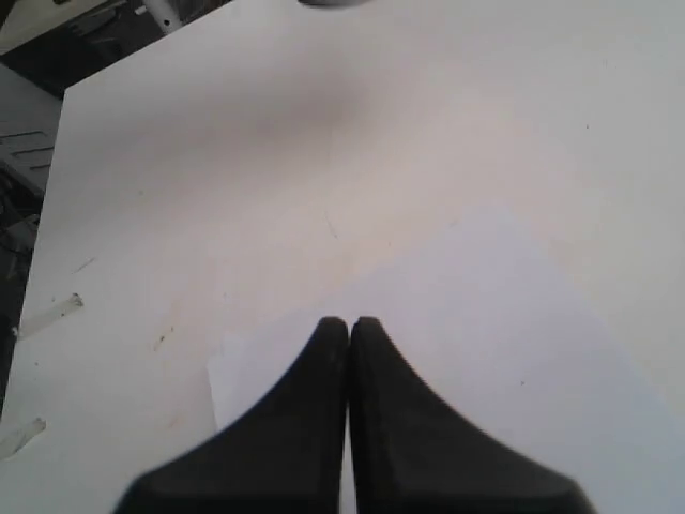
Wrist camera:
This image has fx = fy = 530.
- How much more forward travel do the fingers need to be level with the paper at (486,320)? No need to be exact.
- 7in
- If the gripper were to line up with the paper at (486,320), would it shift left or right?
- right
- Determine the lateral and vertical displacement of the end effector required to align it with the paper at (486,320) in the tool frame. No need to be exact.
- right: 3in / down: 3in
